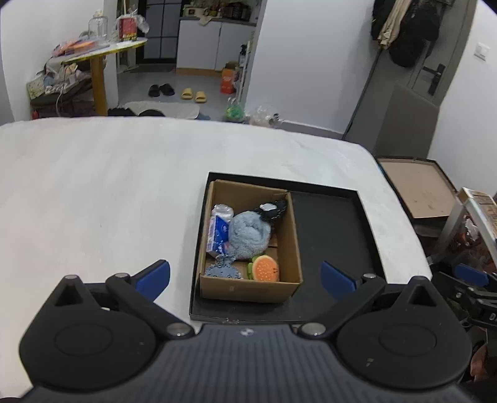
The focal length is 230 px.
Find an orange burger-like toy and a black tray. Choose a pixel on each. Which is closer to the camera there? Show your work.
Orange burger-like toy: pixel (266, 269), depth ≈ 38.2 cm
Black tray: pixel (335, 229), depth ≈ 52.9 cm
Depths: 38.2 < 52.9
Answer: orange burger-like toy
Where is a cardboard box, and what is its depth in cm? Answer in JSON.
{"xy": [294, 245], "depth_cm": 36.8}
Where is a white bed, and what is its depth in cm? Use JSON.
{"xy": [109, 192], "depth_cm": 49.0}
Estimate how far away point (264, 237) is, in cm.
40.1
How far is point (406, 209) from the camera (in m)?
0.63
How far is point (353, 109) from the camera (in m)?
1.64
